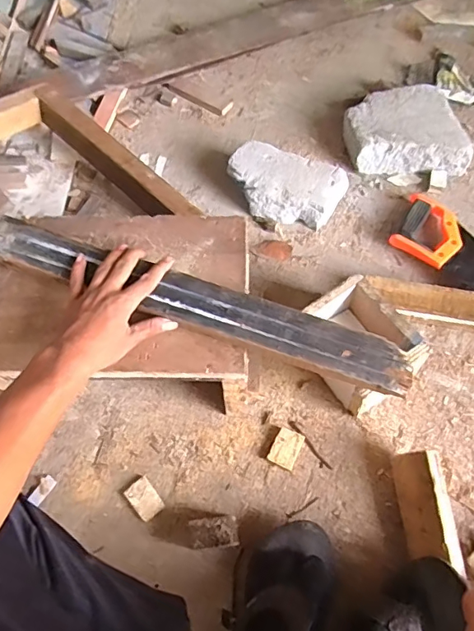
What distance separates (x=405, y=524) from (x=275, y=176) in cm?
59.6

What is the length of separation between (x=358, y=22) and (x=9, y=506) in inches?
47.83

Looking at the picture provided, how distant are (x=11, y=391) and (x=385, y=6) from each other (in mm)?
1182

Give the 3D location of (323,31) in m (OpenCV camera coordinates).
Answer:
(0.202, -0.662, 1.111)

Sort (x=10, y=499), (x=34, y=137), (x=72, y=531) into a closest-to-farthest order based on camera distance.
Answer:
1. (x=10, y=499)
2. (x=72, y=531)
3. (x=34, y=137)

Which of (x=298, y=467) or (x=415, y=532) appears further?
(x=298, y=467)

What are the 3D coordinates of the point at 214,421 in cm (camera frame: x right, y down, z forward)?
(-3.5, 16.6, 74.1)

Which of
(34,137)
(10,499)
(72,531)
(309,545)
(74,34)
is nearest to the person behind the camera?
(10,499)

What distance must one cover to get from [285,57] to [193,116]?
27.1cm

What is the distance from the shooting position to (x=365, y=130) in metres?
0.900

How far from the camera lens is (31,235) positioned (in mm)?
597

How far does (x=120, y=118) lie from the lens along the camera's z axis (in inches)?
40.28

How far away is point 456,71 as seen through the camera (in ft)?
3.236

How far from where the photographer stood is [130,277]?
558 mm

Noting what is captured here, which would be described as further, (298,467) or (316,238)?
(316,238)

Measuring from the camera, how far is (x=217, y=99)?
1.027 metres

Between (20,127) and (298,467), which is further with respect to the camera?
(20,127)

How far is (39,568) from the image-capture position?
18.58 inches

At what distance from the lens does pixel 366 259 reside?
2.803 ft

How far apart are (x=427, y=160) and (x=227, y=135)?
403 millimetres

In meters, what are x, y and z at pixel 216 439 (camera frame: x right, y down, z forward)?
(-0.032, 0.190, 0.731)

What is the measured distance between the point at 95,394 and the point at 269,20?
37.01 inches

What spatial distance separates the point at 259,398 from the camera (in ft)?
2.471
